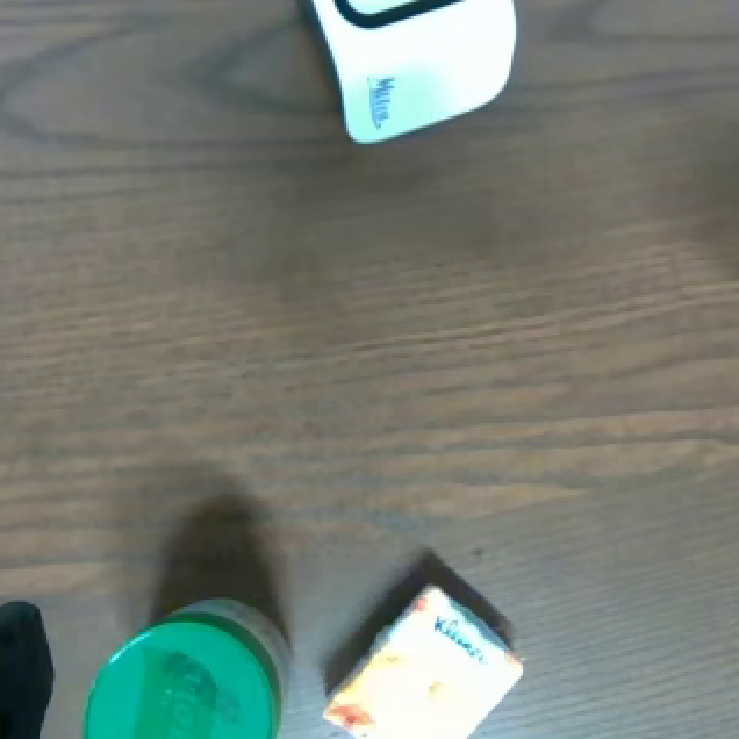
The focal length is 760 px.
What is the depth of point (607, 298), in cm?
38.5
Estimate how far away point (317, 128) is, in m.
0.39
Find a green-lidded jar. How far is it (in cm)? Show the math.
Position in the image: (187, 693)
Edges: (89, 699), (282, 699)
Size in pixels = 282 − 89 = 193 px
Actual size ≈ 6.5 cm
Distance from the camera = focal length × actual size ÷ size in pixels = 760 × 6.5 ÷ 193 = 25.6 cm
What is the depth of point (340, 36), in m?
0.33
